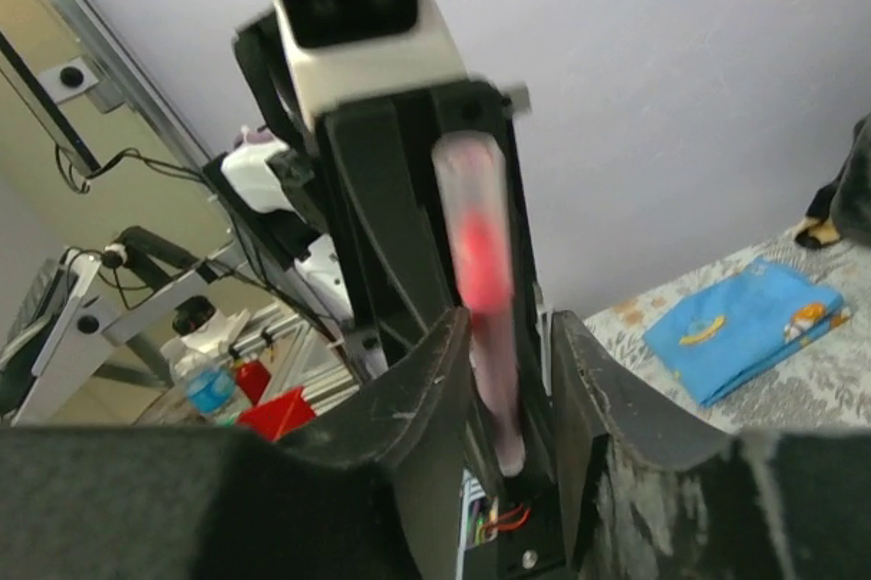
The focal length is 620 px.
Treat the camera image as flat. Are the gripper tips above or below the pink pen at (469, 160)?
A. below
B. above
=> A.
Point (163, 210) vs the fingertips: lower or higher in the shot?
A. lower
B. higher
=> B.
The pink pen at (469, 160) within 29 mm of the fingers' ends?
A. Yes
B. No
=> B.
